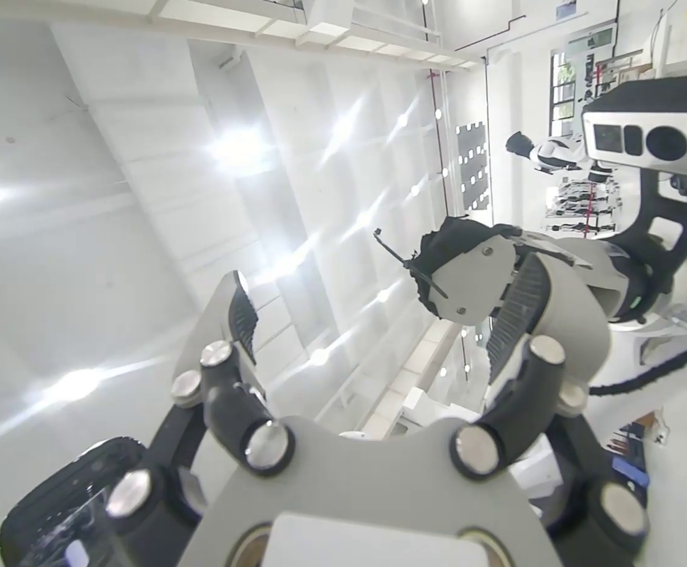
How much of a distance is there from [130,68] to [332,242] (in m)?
3.595

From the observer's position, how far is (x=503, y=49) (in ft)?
16.130

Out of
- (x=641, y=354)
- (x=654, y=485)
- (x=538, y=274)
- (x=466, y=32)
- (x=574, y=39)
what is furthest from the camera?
(x=466, y=32)

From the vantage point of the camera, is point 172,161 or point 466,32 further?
point 466,32

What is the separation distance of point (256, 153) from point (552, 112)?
5821 millimetres

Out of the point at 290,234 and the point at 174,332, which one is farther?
the point at 290,234

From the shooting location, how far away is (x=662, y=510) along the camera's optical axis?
2.951 metres

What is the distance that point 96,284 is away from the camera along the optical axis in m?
3.629

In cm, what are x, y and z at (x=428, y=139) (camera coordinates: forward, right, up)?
(636.9, 219.2, 370.2)

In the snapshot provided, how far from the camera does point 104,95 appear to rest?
3398 millimetres

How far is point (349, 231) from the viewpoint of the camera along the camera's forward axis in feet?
17.964

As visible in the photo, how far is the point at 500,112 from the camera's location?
17.803ft

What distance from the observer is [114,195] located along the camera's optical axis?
3606mm

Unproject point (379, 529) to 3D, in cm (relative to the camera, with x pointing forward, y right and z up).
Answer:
(5.0, 0.6, -4.0)

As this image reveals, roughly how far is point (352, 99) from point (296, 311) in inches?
171.26

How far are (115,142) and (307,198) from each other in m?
2.583

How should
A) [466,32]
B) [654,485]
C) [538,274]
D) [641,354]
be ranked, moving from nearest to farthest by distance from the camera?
[538,274] < [641,354] < [654,485] < [466,32]

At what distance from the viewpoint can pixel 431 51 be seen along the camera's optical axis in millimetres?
5278

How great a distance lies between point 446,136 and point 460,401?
22.995 ft

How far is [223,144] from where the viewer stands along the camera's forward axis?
4236mm

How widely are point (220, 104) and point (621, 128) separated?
17.150 feet

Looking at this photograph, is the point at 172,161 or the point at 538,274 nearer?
the point at 538,274

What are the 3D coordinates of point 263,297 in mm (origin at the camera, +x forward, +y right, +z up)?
(5054, -1357, -201)
